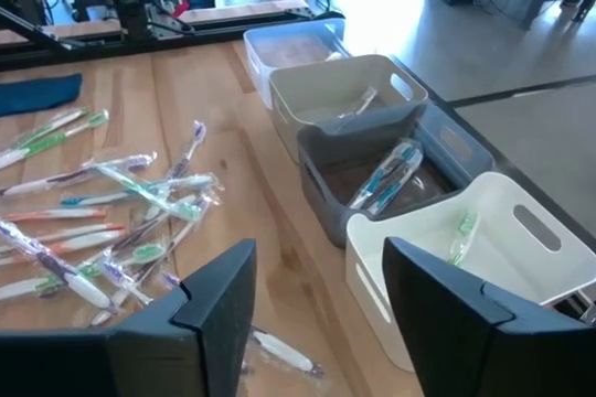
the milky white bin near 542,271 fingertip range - 14 inches
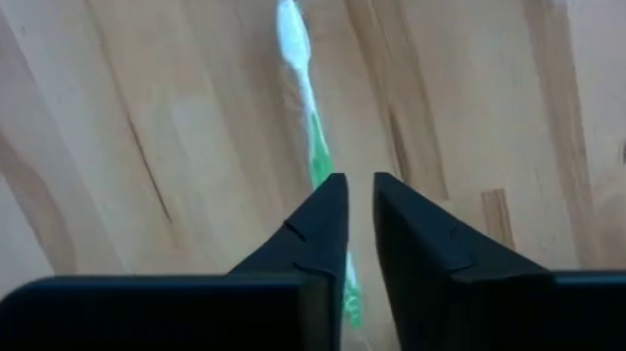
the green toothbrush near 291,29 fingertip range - 4 inches
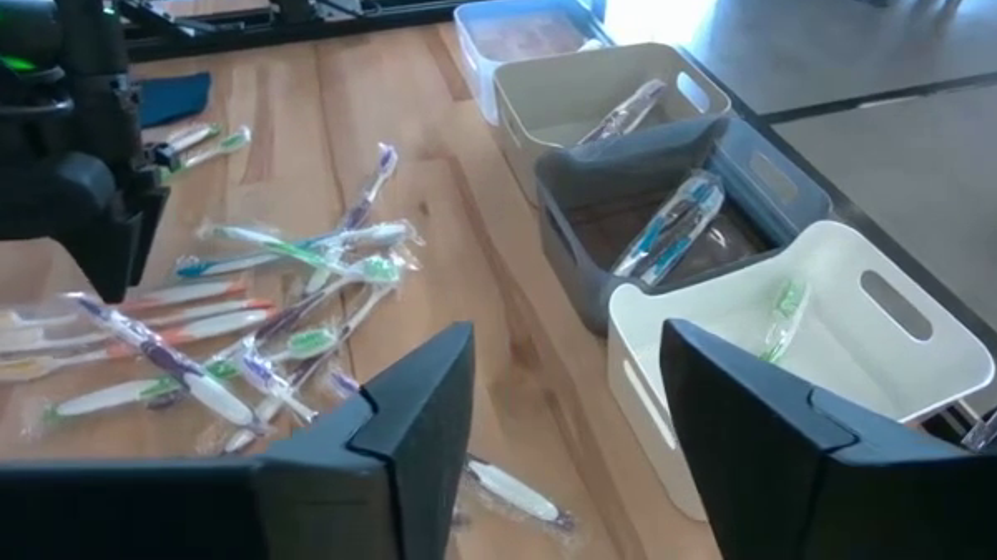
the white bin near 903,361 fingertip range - 14 inches
